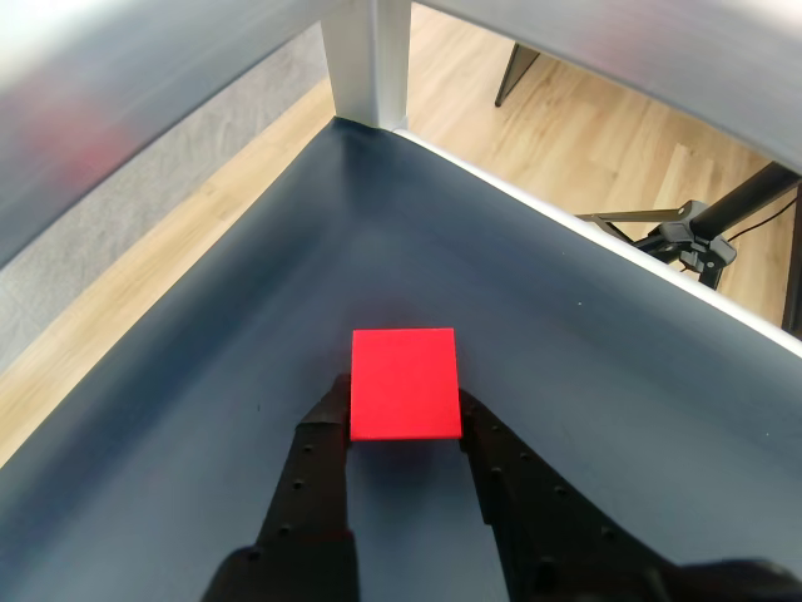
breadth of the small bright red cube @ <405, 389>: 3 centimeters.
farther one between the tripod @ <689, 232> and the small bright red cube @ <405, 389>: The tripod.
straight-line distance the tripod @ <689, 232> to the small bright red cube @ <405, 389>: 48 centimeters.
